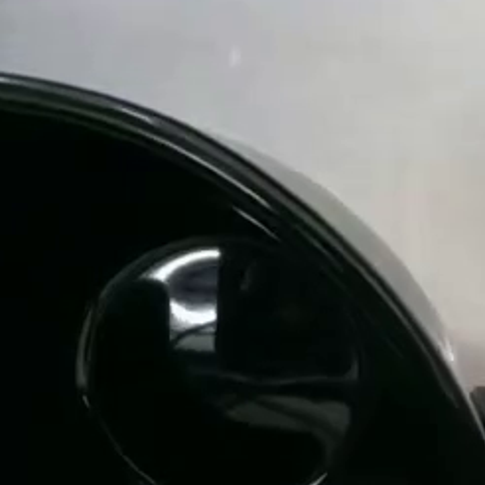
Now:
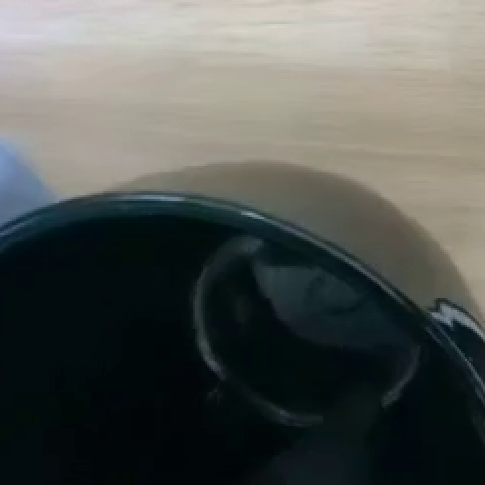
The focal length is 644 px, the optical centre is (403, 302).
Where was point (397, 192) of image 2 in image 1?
out of view
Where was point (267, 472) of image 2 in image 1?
on the gripper
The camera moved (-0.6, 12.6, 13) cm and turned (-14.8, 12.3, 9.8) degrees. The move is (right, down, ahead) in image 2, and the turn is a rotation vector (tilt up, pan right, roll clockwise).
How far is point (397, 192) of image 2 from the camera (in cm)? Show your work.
Same point in image 1: out of view, so can't triangulate
Depth: about 17.5 cm
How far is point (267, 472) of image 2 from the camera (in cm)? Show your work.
Same point in image 1: it moves with the camera, so can't triangulate
Depth: about 7.5 cm
